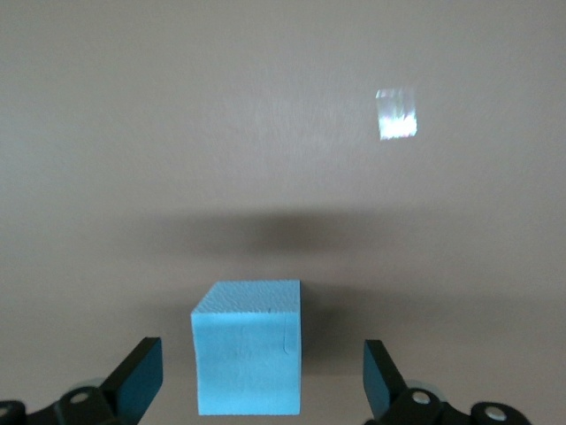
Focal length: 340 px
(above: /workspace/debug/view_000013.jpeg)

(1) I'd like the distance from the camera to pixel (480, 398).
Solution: Maybe 25.4 centimeters.
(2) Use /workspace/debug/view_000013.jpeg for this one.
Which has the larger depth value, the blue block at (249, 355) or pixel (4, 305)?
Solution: My answer is pixel (4, 305).
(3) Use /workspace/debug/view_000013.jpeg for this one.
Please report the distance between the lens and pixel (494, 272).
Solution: 24.1 centimeters from the camera.
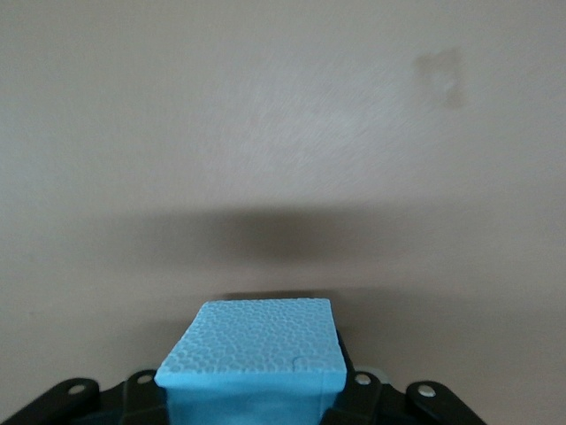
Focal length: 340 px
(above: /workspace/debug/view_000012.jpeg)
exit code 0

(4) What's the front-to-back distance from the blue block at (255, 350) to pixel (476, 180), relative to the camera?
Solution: About 4.7 centimeters.
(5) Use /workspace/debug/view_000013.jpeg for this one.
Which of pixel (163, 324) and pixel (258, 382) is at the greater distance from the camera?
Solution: My answer is pixel (163, 324).
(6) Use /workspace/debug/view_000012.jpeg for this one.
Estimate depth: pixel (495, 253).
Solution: Roughly 17.2 centimeters from the viewpoint.
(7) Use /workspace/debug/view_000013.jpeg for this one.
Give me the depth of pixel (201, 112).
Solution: Roughly 23.6 centimeters.
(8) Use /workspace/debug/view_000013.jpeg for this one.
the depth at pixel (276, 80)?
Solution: About 23.1 centimeters from the camera.
